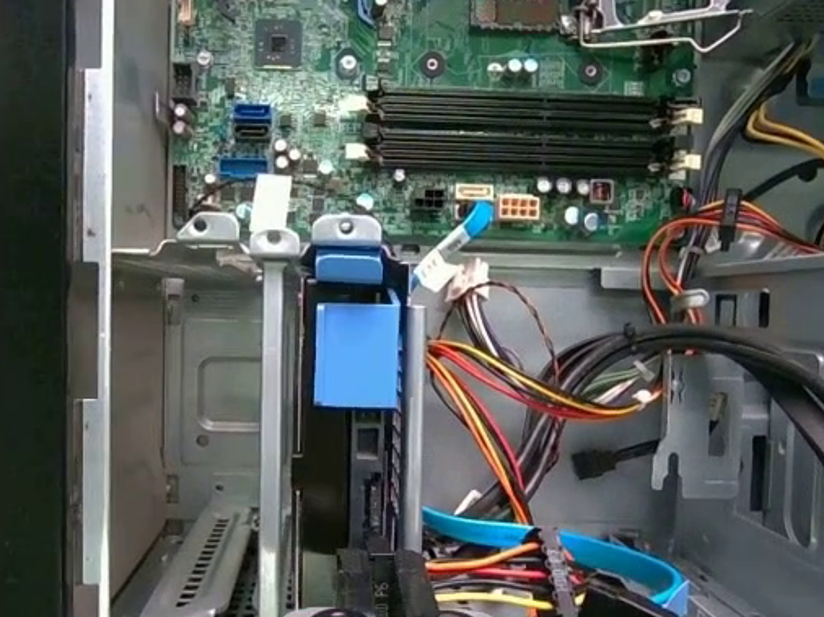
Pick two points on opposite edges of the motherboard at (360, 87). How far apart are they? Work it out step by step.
Actual span ≈ 24.2 cm
Edge pixels: (171, 87), (692, 87)
Apparent span = 692 - 171 = 521 px
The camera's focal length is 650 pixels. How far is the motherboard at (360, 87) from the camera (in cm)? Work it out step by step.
Distance = focal length * actual span / apparent span = 650 * 24.2 / 521 = 30.2 cm
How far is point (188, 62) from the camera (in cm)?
28.2
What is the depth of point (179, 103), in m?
0.288
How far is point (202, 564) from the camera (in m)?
0.243
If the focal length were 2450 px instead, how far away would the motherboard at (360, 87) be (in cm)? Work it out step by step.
Distance = focal length * actual span / apparent span = 2450 * 24.2 / 521 = 113.8 cm
